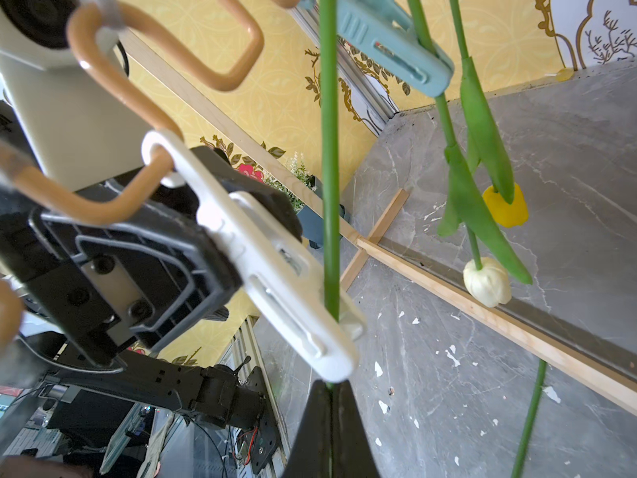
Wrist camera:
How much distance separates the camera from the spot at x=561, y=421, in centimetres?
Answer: Roughly 23.4 cm.
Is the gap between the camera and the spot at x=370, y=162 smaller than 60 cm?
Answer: no
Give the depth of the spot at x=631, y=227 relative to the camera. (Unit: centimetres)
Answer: That's 26.7 cm.
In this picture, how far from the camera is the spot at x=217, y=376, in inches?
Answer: About 19.2 in.
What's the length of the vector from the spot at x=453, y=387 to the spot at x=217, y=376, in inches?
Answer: Approximately 15.3 in.
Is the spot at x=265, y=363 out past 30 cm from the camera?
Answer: yes
